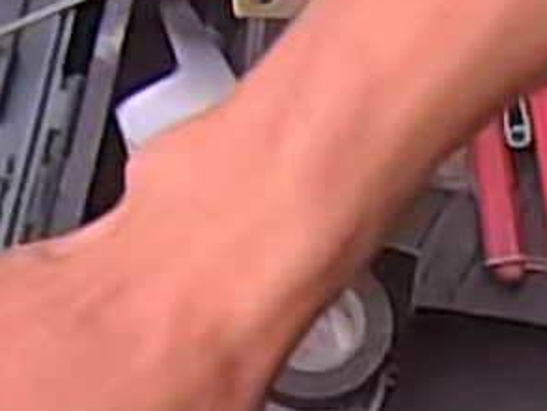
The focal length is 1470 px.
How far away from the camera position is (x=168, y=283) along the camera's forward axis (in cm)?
31.2

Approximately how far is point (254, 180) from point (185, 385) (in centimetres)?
4.6

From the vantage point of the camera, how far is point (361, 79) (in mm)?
309

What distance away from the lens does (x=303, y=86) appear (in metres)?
0.316

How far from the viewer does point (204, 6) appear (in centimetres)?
60.4

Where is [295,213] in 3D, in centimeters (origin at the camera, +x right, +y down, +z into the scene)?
(0.5, 0.2, 30.6)

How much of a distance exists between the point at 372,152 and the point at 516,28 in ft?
0.131

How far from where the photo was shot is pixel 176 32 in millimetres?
605

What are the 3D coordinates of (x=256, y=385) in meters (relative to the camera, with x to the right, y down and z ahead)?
(-0.004, 0.038, 0.314)

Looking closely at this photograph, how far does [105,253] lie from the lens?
1.063 feet

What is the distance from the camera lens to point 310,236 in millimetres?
306

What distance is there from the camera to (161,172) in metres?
0.333

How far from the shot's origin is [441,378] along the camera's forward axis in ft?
1.870

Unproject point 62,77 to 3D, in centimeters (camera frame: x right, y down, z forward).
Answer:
(-7.9, -4.8, 55.3)
